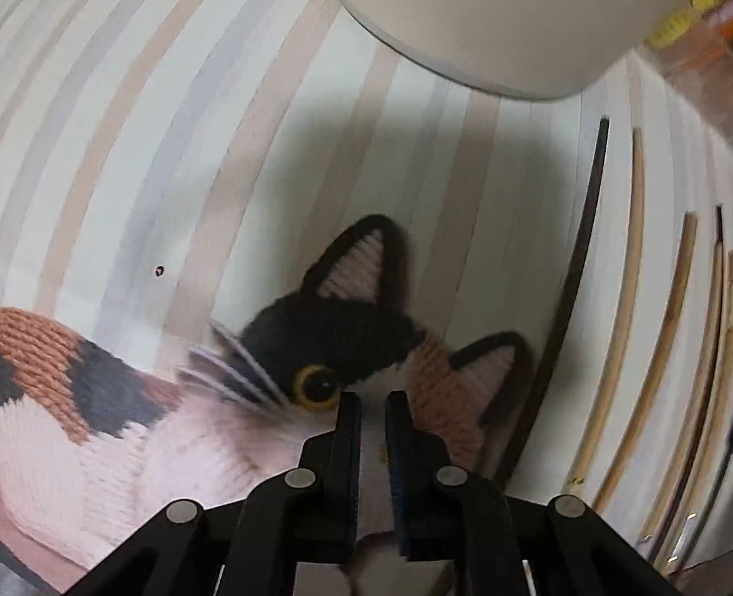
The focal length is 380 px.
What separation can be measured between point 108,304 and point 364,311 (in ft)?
0.273

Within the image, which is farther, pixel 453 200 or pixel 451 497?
pixel 453 200

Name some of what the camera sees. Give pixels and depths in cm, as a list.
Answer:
- cat mat [127,429]: 10.0 cm

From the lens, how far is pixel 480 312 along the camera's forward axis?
123 mm

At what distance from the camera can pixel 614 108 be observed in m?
0.137

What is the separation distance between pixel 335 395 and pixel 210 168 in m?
0.082

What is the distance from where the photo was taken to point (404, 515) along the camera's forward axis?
69 mm

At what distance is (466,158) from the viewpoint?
0.124 metres

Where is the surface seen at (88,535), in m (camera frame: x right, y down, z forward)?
(-0.108, 0.092, 0.097)

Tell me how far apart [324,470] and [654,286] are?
155 mm

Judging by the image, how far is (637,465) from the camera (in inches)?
5.09

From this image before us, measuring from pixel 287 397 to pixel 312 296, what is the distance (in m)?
0.033

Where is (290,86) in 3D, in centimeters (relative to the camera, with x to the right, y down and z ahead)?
(-2.6, -7.2, 11.3)

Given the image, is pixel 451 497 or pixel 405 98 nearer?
pixel 451 497

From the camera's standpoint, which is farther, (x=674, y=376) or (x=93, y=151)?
(x=674, y=376)

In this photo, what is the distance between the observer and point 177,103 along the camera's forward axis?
0.107 m

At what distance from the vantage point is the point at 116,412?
0.099 meters

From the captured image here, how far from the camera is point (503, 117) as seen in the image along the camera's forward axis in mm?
127
